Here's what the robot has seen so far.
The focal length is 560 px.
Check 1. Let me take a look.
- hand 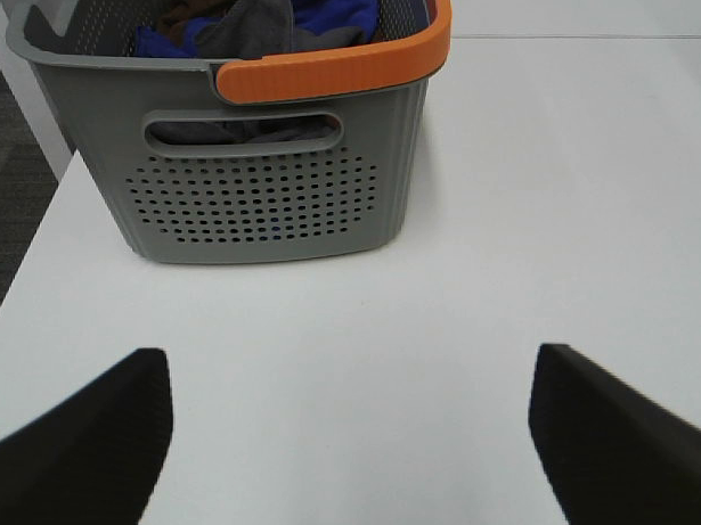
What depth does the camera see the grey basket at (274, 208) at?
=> 40.3 centimeters
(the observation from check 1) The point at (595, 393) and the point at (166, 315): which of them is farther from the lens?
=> the point at (166, 315)
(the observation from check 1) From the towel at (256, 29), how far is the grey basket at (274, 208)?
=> 15.3 centimeters
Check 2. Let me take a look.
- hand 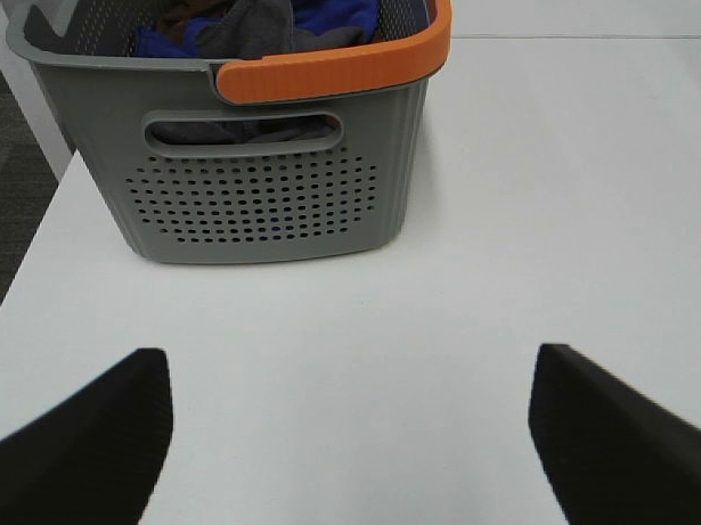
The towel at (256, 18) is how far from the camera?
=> 43.8 centimeters
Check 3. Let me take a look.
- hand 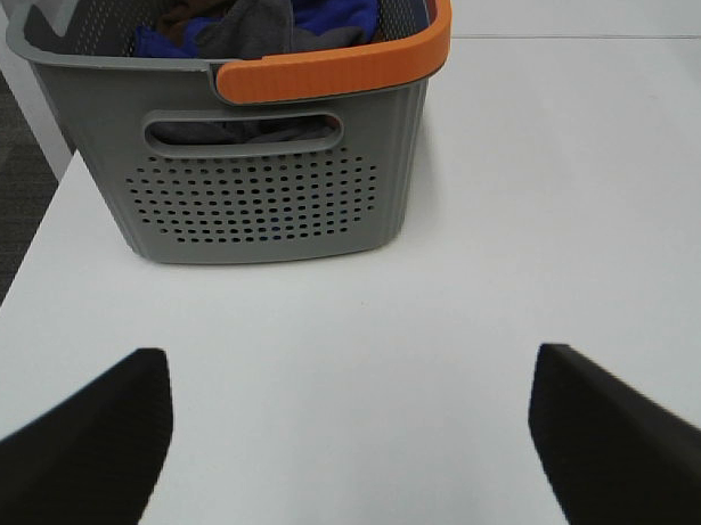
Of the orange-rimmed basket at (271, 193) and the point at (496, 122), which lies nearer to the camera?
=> the orange-rimmed basket at (271, 193)
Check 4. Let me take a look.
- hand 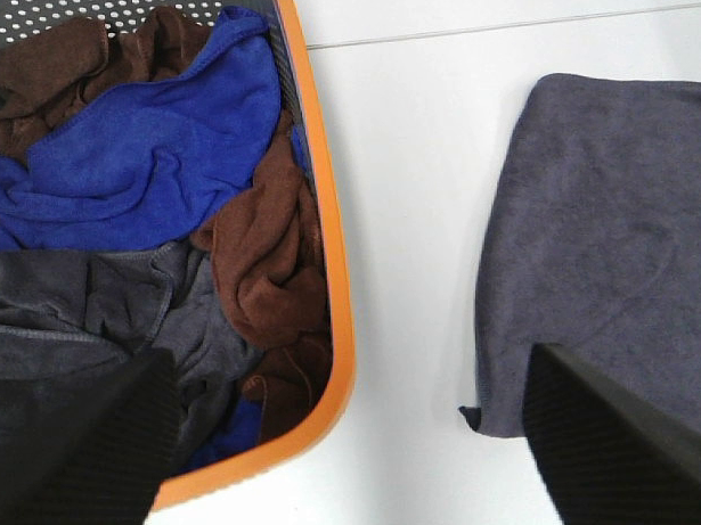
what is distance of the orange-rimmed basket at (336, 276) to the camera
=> 26.9 centimeters
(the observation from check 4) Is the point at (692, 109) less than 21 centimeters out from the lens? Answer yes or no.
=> no
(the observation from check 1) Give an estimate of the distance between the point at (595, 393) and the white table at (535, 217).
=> 42.2 centimeters
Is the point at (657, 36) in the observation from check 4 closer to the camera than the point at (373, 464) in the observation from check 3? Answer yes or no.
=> no
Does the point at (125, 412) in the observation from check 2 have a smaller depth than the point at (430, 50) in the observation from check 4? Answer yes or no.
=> yes
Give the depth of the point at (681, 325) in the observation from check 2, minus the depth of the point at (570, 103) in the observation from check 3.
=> -17.9 centimeters
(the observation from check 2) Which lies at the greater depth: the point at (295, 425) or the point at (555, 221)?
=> the point at (555, 221)
